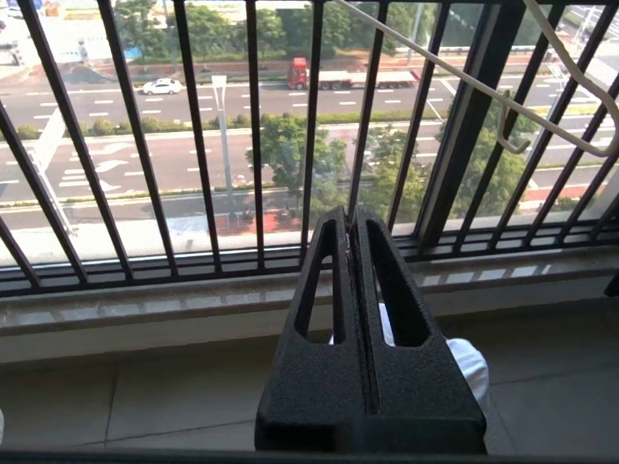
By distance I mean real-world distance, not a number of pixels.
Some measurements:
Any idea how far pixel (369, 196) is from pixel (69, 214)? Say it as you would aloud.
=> Eight hundred eleven millimetres
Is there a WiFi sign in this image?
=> No
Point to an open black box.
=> No open black box in this image
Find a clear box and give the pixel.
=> Not in the image
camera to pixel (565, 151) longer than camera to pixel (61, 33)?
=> Yes
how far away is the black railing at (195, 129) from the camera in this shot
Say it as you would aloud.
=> Nine hundred forty-two millimetres
